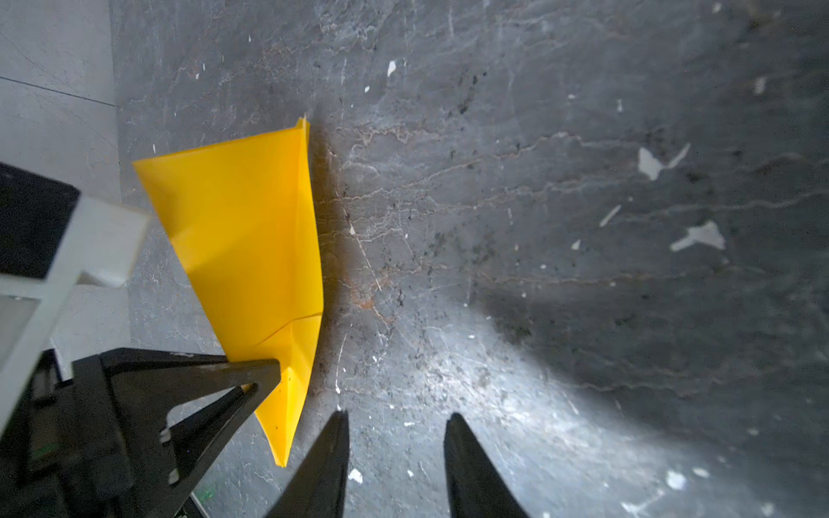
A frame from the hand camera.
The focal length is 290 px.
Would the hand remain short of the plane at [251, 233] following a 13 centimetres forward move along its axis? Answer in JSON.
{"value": false}
